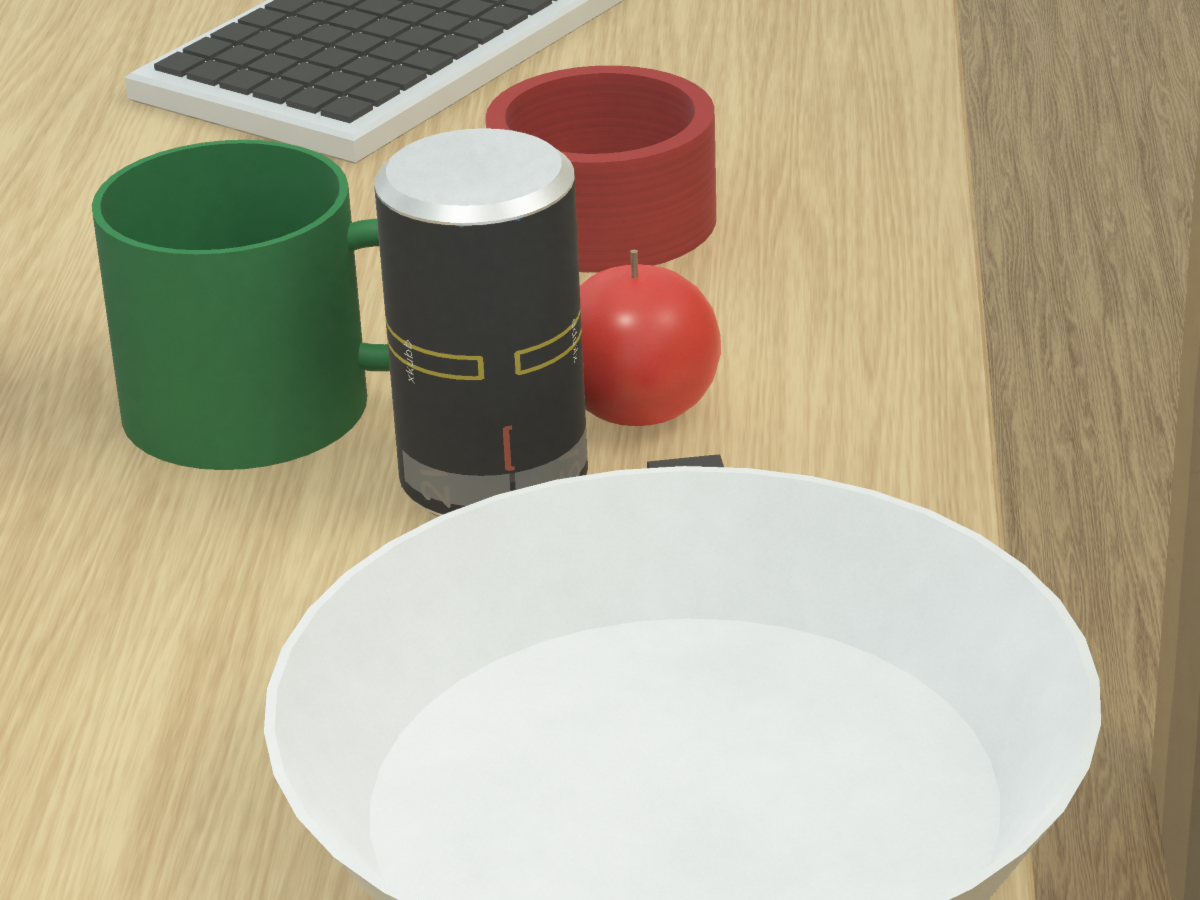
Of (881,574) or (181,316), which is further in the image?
(181,316)

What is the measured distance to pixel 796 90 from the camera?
1.315 m

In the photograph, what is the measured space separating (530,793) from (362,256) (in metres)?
0.365

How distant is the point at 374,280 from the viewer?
1177mm

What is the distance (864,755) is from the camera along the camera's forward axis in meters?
0.896

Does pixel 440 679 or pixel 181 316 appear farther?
pixel 181 316

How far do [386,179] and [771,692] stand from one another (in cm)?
21.1

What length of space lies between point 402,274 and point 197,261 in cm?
8.2

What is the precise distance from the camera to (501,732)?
0.912 meters

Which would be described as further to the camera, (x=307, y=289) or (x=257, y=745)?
(x=307, y=289)

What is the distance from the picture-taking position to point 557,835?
0.869 m

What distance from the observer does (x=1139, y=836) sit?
2.312 m

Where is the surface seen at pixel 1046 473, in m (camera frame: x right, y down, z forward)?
(0.414, 0.022, 2.769)

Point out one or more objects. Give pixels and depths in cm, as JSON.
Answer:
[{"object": "can", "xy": [482, 315], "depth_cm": 97.3}, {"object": "mug", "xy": [237, 315], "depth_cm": 102.6}]

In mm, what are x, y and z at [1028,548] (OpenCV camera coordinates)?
(382, 88, 2663)

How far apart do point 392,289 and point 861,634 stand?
19.3 cm

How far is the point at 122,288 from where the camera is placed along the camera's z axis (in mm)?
1036

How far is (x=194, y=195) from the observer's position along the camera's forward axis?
3.593 ft
